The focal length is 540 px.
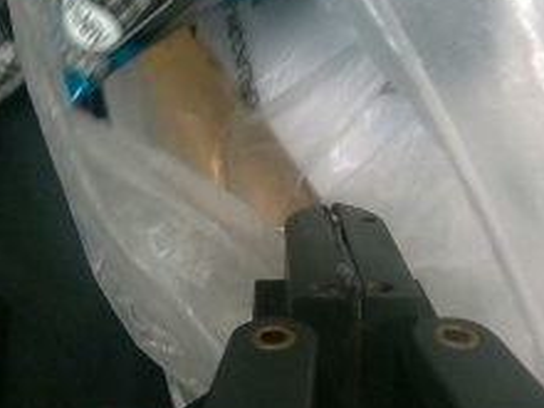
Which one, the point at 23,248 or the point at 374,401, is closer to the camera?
the point at 374,401

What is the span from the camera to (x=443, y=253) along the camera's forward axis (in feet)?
0.567

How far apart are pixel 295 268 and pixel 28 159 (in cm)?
17.4

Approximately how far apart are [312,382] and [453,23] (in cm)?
14.8

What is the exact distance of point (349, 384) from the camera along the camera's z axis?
8.0 centimetres

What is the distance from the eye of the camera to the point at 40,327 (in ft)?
0.663

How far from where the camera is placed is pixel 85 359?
203 millimetres

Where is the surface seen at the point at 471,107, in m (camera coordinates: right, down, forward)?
(0.065, -0.032, 0.176)

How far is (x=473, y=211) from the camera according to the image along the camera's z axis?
0.174 meters

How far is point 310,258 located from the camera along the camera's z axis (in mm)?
92

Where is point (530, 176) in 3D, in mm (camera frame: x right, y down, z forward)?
(84, -9, 172)

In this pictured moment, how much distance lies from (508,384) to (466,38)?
0.142 m

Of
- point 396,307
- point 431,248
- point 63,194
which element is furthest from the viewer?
point 63,194

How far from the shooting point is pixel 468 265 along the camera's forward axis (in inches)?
6.76

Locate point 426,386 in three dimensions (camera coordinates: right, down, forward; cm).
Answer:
(1.9, 2.3, 6.5)

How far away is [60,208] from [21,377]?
0.066 m

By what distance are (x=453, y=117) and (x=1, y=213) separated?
17.3cm

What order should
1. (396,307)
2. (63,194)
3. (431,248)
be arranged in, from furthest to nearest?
(63,194)
(431,248)
(396,307)

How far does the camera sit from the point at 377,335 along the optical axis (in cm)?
8.0

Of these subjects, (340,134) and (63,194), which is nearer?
(340,134)

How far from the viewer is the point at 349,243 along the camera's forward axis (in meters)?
0.098

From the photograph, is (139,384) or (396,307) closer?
(396,307)

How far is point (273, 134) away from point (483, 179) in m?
0.070
